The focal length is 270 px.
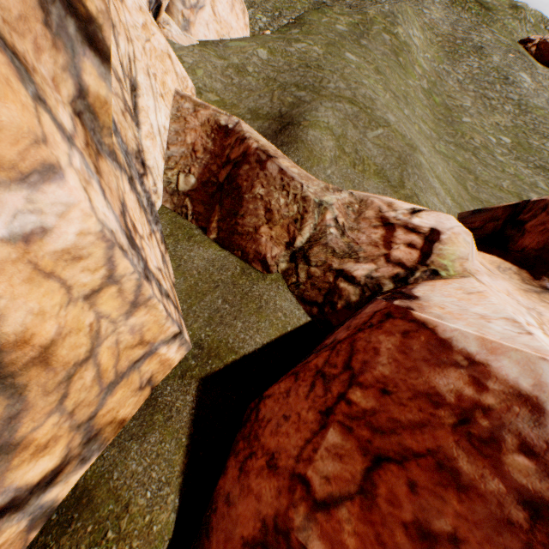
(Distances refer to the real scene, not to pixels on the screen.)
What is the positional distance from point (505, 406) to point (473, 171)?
1934 cm

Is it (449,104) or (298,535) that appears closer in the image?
(298,535)

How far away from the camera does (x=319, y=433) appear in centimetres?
405

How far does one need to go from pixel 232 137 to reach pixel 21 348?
32.0 feet

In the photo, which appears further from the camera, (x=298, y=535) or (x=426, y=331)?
(x=426, y=331)

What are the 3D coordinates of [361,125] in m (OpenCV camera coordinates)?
(4.18, -7.15, 13.18)

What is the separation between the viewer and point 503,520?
2633mm

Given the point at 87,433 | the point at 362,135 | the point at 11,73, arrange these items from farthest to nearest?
the point at 362,135 > the point at 87,433 > the point at 11,73

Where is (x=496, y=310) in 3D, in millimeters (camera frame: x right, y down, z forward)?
(3796, 624, 4699)

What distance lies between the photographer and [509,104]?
27.4 m

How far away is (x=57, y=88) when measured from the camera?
3668 millimetres

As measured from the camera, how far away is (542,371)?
3.23 m

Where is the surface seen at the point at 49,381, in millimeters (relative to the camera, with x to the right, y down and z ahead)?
(-2937, 1393, 3580)

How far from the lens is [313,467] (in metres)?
3.78

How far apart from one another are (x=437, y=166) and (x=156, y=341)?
1546 cm

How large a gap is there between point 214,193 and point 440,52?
40113 millimetres

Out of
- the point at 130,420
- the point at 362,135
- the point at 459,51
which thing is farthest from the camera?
the point at 459,51

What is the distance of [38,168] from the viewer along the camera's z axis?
112 inches

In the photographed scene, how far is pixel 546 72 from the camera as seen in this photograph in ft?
123

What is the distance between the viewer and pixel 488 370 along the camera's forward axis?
348 centimetres

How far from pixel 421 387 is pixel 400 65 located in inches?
1166

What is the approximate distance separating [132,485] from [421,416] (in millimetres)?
4830

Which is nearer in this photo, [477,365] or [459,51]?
[477,365]
